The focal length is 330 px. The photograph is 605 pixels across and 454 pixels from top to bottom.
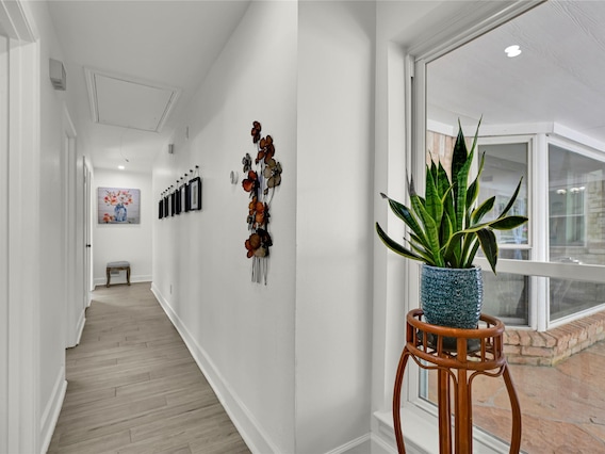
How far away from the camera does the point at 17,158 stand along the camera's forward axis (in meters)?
1.45

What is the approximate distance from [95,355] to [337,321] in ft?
8.47

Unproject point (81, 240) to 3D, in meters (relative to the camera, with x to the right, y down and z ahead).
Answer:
(-2.49, 0.15, 3.72)

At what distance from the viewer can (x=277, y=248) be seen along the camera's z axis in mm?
1513

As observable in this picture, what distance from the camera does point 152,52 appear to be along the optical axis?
7.53 feet

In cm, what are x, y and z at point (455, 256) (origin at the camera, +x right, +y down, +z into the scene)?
(47, 9, 100)

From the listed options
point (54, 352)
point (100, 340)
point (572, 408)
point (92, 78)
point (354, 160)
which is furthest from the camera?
point (100, 340)

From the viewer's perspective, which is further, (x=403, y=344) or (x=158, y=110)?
(x=158, y=110)

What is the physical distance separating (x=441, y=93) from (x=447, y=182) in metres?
0.66

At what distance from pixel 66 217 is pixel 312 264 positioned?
2383 millimetres

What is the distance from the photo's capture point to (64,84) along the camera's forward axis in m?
2.03

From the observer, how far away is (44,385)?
1.77 meters

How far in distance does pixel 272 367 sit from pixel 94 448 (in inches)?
43.1

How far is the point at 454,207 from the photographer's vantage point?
3.32 feet

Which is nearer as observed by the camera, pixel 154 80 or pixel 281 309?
pixel 281 309

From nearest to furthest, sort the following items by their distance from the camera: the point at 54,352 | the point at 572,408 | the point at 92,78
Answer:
1. the point at 572,408
2. the point at 54,352
3. the point at 92,78

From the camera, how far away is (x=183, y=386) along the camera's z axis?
2.40m

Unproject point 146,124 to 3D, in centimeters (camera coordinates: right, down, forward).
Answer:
(-179, -118, 377)

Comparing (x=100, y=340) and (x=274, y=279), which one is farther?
(x=100, y=340)

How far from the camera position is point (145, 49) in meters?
2.26

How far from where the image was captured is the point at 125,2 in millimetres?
1796

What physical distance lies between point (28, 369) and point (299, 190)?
1.47 meters

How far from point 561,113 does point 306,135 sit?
909mm
